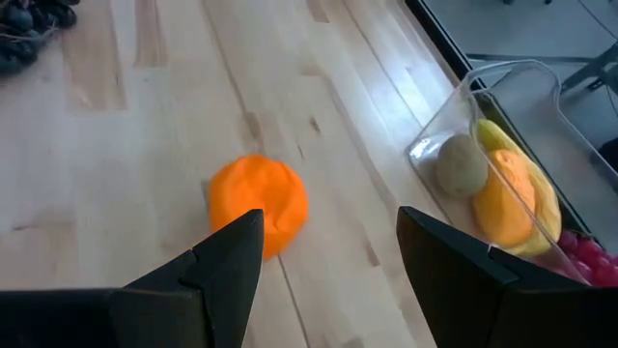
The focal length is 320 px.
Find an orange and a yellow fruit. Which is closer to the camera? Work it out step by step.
Orange: at (256, 183), depth ≈ 21.7 cm
Yellow fruit: at (494, 139), depth ≈ 38.0 cm
Depths: 21.7 < 38.0
Closer: orange
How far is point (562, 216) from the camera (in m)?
0.383
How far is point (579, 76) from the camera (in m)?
2.423
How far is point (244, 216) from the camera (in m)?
0.097
